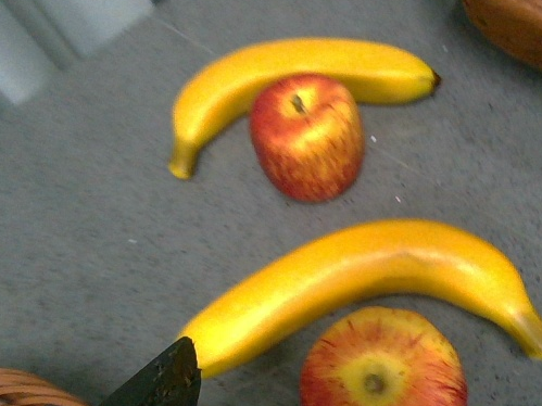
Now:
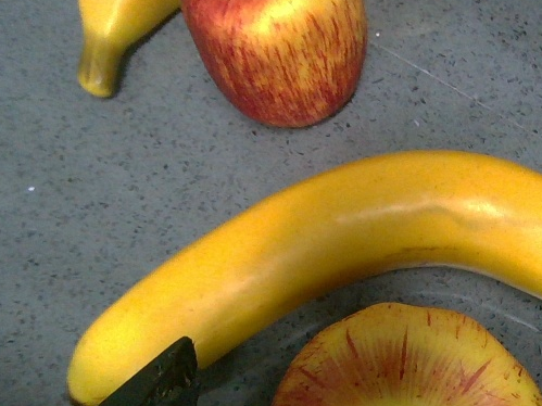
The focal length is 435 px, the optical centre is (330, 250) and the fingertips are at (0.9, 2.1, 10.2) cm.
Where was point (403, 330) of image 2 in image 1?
[379, 317]
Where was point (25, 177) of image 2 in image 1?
[128, 232]
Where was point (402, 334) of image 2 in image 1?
[378, 319]
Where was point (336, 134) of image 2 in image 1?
[343, 206]
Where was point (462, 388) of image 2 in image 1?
[409, 345]
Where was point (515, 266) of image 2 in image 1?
[455, 291]
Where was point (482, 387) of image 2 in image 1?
[420, 345]
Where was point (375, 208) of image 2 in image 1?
[367, 254]
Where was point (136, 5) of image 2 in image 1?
[210, 121]
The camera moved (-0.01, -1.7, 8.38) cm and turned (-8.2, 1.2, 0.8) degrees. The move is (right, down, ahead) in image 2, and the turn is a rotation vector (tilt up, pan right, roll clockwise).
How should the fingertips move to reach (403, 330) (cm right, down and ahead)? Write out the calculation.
In image 1: (379, 317)
Lens distortion: small
With the camera's turn undone = (379, 317) rotated by (8.2, -1.2, -0.8) degrees = (370, 254)
Shift in y = 254 - 330 = -76 px
Pixels from centre = 254 - 250 = 4 px
Depth = (focal length * move down - pixels from centre * move ahead) / shift = (435 * (-1.7) - 4 * 8.38) / (-76) = (-739.5 - 33.52) / (-76) = -773.02 / (-76) = 10.2 cm
Right of the camera = (x - centre x) * depth / focal length = (403 - 330) * 10.2 / 435 = 1.7 cm
Down from the camera = (y - centre y) * depth / focal length = (330 - 250) * 10.2 / 435 = 1.9 cm
From the fingertips = (right, down, depth) - fingertips = (1.7, 1.9, 10.2) - (0.9, 2.1, 10.2) = (0.8, -0.2, 0.0) cm
Would the fingertips close on that exact spot? yes
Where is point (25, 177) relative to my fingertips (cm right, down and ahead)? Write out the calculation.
In image 1: (128, 232)
Lens distortion: small
With the camera's turn undone = (128, 232) rotated by (8.2, -1.2, -0.8) degrees = (113, 171)
Shift in x = 113 - 25 = 88 px
Pixels from centre = 113 - 330 = -217 px
Depth = (focal length * move right - pixels from centre * move ahead) / shift = (435 * (-0.01) - (-217) * 8.38) / 88 = (-4.35 - (-1818.46)) / 88 = 1814.11 / 88 = 20.6 cm
Right of the camera ~ -14.6 cm
Down from the camera ~ -3.5 cm
From the fingertips = (right, down, depth) - fingertips = (-14.6, -3.5, 20.6) - (0.9, 2.1, 10.2) = (-15.5, -5.6, 10.4) cm
Would the fingertips close on that exact spot? no
